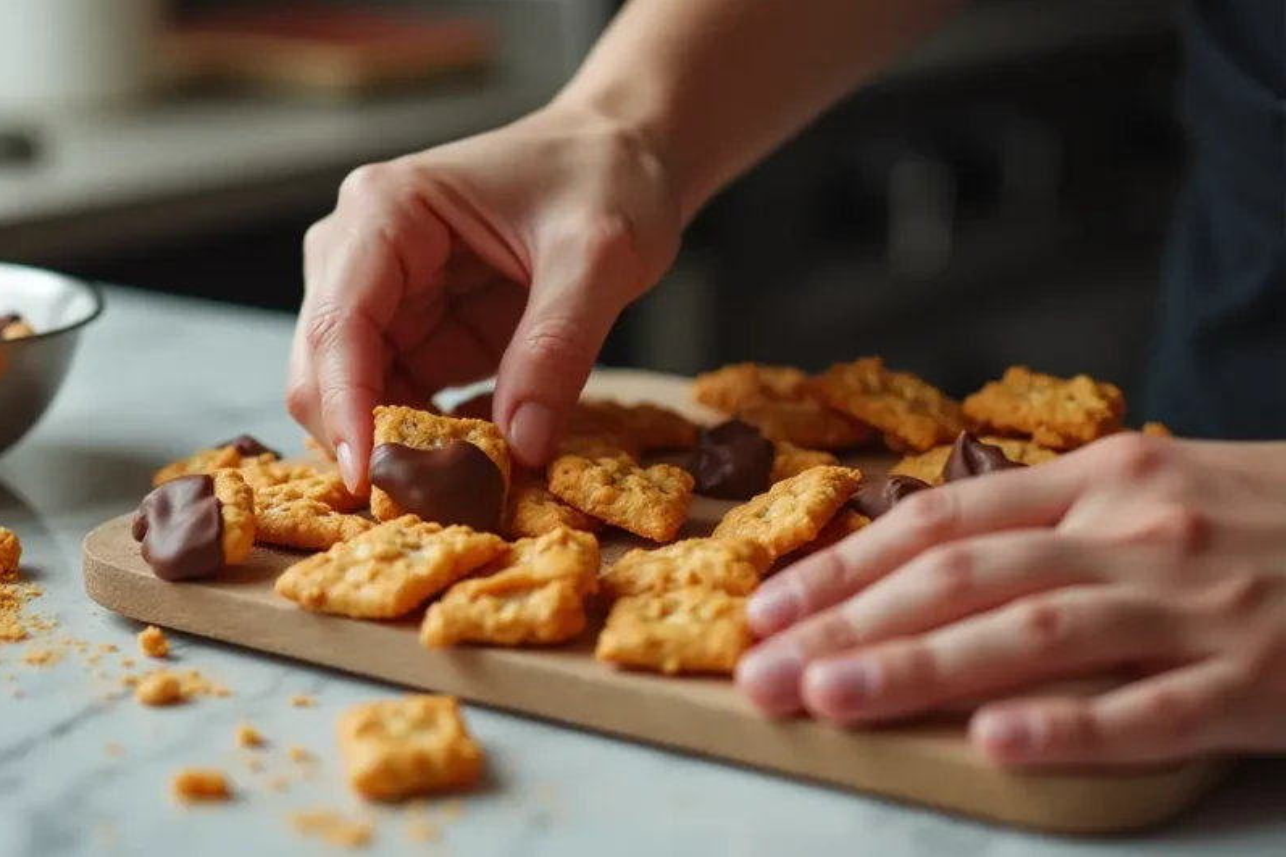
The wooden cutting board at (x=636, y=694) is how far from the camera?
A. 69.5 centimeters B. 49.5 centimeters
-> A
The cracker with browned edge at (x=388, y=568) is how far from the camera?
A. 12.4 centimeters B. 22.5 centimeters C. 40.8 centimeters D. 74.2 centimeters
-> D
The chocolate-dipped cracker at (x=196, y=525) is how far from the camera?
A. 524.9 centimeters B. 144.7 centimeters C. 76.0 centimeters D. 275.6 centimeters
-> C
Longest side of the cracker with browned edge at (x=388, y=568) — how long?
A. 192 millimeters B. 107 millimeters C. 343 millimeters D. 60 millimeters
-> D
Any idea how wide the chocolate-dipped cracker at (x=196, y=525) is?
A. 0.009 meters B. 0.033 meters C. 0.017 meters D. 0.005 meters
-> B
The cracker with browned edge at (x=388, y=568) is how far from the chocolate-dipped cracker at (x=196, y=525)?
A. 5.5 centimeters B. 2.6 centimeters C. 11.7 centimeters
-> A
